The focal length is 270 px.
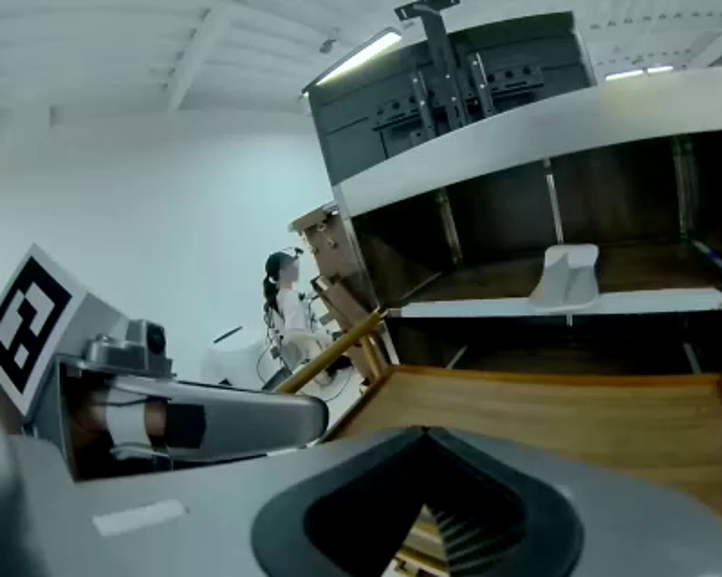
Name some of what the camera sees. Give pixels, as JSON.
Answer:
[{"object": "slipper", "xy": [567, 274]}]

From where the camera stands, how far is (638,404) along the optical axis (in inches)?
9.43

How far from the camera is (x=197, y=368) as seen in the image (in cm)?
228.6

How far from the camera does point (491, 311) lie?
469mm

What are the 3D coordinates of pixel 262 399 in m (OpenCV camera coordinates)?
(-0.046, 0.050, 0.122)

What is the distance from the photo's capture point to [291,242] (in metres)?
3.134

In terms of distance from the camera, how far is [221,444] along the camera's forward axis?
0.351 feet

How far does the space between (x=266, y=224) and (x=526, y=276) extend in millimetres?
2858

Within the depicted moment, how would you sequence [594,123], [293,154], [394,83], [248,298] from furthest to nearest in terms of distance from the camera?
[293,154]
[248,298]
[394,83]
[594,123]

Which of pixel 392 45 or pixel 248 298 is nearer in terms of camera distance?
pixel 392 45

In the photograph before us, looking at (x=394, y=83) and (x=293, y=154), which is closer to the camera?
(x=394, y=83)

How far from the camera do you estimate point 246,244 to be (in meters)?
2.763

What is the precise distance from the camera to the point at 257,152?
2.907 m

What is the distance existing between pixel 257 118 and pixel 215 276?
1877 mm

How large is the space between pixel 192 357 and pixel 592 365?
273.5cm

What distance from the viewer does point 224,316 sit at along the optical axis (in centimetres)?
252.8

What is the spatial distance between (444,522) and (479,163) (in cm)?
41.1

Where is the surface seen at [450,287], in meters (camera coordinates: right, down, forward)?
(0.215, -0.002, 0.634)
